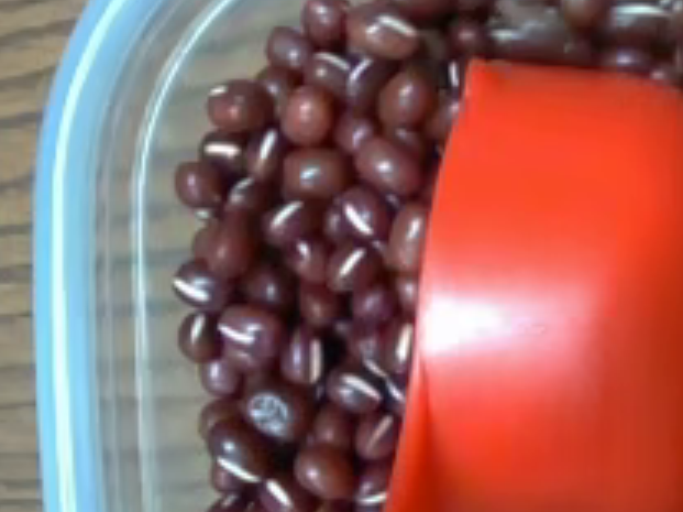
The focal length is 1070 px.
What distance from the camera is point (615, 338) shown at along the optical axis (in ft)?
0.322

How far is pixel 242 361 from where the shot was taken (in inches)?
5.14

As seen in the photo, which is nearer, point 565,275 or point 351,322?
point 565,275

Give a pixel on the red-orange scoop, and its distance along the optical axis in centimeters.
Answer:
(569,328), 9.8 centimeters

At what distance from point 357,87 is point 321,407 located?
3.9 centimetres

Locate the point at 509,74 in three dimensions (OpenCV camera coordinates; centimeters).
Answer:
(1.8, -1.9, 11.5)

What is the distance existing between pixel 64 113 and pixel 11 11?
0.107 metres

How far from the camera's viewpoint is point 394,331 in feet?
0.410

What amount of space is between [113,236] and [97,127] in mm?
12

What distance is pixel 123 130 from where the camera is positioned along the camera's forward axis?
12.3 cm

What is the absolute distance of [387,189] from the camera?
12.5 centimetres

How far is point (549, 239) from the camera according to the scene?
3.94 inches

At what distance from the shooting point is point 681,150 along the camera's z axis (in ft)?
0.345

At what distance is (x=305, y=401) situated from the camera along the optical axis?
0.129m

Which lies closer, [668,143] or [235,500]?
[668,143]

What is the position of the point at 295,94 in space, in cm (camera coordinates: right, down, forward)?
(-0.5, -2.0, 13.1)

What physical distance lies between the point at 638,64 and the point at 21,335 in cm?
13.6

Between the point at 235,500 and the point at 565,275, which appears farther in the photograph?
the point at 235,500
